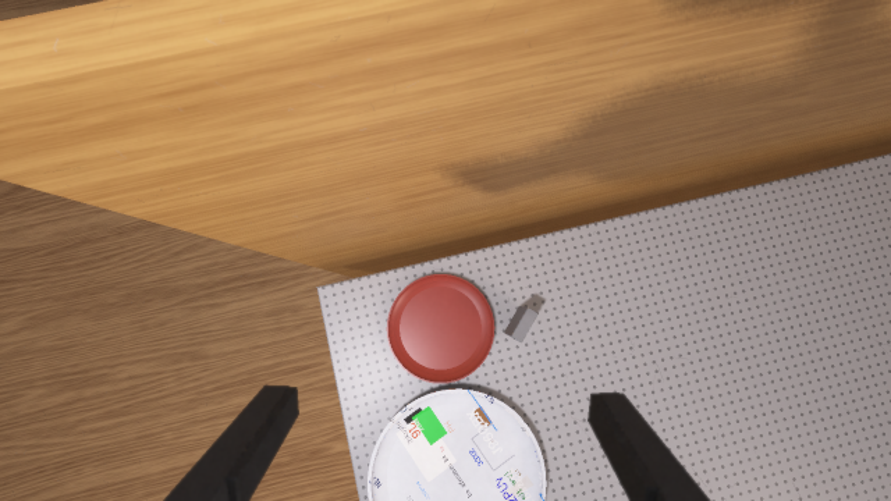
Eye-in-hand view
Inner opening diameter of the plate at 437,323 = 0.127 m
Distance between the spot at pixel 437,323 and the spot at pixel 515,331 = 0.100 m
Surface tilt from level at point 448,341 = 0°
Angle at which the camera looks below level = 83°
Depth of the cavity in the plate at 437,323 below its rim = 0.007 m
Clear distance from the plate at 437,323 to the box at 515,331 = 0.013 m
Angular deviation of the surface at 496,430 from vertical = 90°
